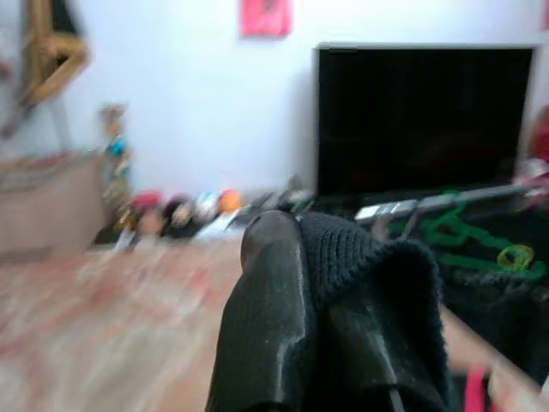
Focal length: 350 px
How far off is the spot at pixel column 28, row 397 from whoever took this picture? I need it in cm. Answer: About 36.5 centimetres.
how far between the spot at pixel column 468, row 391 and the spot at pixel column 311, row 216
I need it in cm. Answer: ~36.2 centimetres
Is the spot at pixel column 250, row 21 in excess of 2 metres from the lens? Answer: nope
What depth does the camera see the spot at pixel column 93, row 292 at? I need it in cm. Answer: Somewhere near 56.3 centimetres.
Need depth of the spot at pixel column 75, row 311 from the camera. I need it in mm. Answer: It's 512 millimetres away.
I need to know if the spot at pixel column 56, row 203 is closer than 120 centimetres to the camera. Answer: yep
